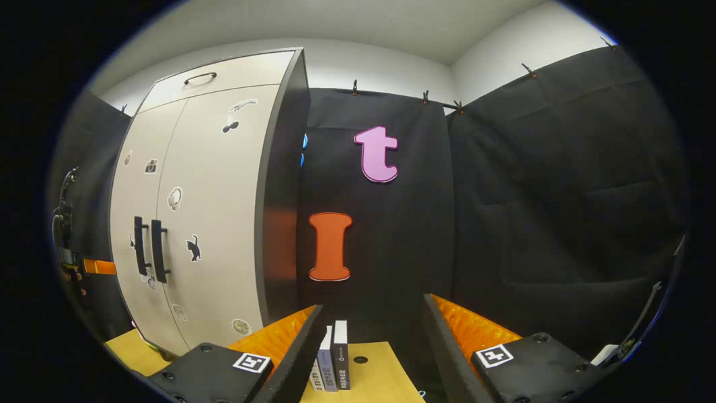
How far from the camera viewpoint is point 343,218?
2.840 feet

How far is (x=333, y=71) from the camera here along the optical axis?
1.407 m

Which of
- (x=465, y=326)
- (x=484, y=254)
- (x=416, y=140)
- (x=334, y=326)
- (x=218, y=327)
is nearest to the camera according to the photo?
(x=465, y=326)

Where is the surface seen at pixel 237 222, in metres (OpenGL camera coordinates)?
(-0.221, -0.041, -0.349)

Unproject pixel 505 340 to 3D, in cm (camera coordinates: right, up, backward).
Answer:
(7.1, -7.5, -6.4)

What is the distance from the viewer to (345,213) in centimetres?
89.0

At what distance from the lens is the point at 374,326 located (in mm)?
833

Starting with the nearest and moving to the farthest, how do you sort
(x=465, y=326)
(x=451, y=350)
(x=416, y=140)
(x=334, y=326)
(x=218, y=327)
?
1. (x=451, y=350)
2. (x=465, y=326)
3. (x=218, y=327)
4. (x=334, y=326)
5. (x=416, y=140)

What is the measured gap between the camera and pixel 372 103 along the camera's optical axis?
1.035m

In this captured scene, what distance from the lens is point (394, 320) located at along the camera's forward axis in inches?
33.46

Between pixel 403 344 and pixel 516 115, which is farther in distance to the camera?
pixel 403 344

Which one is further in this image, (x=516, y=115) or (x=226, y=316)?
(x=516, y=115)

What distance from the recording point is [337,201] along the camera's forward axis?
35.19 inches

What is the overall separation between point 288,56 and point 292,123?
0.222m

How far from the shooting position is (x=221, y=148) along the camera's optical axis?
35.9 centimetres

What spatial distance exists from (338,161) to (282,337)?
0.883 metres

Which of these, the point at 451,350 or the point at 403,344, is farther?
the point at 403,344

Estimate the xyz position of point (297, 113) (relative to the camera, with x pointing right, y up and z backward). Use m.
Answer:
(-0.179, 0.294, -0.573)

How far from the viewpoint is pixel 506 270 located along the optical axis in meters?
0.660

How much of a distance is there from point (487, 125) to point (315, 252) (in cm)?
101.3

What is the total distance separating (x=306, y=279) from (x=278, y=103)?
73.6cm

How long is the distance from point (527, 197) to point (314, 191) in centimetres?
85.7

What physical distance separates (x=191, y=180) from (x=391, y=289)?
0.869m
